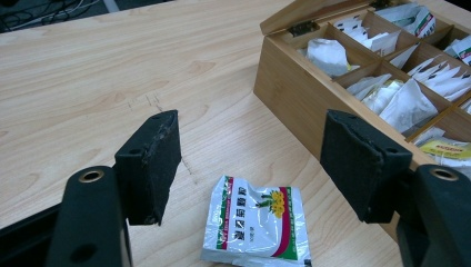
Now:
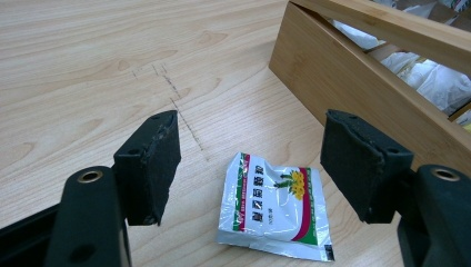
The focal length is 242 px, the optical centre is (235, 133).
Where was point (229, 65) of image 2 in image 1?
[217, 92]
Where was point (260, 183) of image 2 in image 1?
[243, 203]
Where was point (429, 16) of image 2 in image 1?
[396, 42]
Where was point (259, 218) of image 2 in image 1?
[241, 236]
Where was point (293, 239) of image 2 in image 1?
[274, 255]
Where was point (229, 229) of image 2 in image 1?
[213, 248]
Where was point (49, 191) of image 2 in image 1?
hidden
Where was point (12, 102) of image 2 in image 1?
[20, 137]
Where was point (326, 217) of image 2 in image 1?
[305, 233]
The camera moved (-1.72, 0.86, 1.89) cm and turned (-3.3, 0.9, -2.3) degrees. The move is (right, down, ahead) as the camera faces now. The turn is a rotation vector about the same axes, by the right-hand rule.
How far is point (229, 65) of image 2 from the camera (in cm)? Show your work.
Same point in image 1: (217, 92)
Lens distortion: small
Corrected for the turn = (217, 92) rotated by (3.3, -0.9, 2.3) degrees = (215, 77)
Shift in x = 215 - 229 = -14 px
Pixels from centre = 215 - 235 = -20 px
Depth = (focal length * move right - pixels from centre * move ahead) / shift = (242 * (-1.72) - (-20) * 1.89) / (-14) = (-416.24 - (-37.8)) / (-14) = -378.44 / (-14) = 27.0 cm
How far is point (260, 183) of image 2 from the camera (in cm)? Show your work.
Same point in image 1: (243, 203)
Lens distortion: small
Corrected for the turn = (243, 203) rotated by (3.3, -0.9, 2.3) degrees = (237, 188)
Shift in x = 237 - 260 = -23 px
Pixels from centre = 237 - 235 = 2 px
Depth = (focal length * move right - pixels from centre * move ahead) / shift = (242 * (-1.72) - 2 * 1.89) / (-23) = (-416.24 - 3.78) / (-23) = -420.02 / (-23) = 18.3 cm
